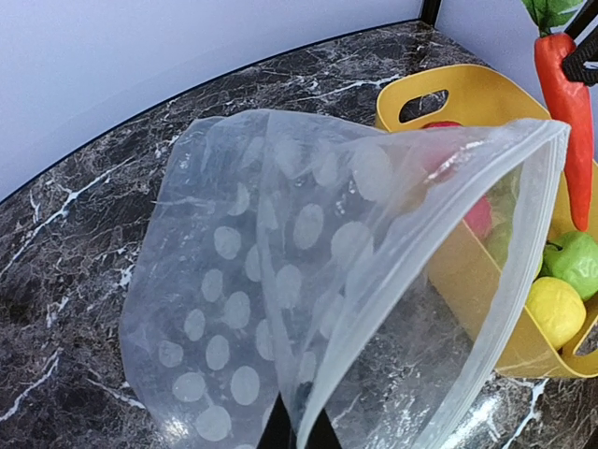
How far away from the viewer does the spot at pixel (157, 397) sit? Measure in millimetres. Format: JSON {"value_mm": 249}
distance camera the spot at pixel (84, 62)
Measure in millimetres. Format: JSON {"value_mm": 339}
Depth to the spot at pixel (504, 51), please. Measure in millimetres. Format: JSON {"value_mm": 500}
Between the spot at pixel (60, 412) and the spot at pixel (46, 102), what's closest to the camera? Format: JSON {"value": "spot at pixel (60, 412)"}
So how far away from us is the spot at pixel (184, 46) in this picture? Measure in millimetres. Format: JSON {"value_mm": 413}
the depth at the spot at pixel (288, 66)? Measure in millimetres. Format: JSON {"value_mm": 473}
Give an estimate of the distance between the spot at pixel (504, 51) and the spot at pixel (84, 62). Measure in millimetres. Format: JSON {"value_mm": 761}
